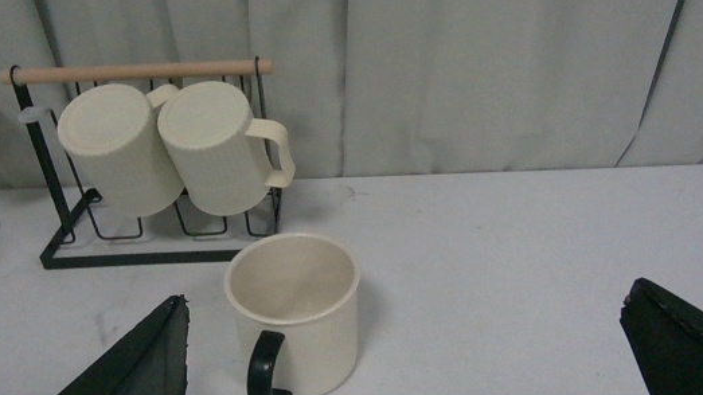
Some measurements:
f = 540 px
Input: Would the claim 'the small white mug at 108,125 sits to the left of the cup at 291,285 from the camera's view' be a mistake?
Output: no
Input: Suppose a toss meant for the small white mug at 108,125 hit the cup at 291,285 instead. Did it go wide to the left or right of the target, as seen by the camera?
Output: right
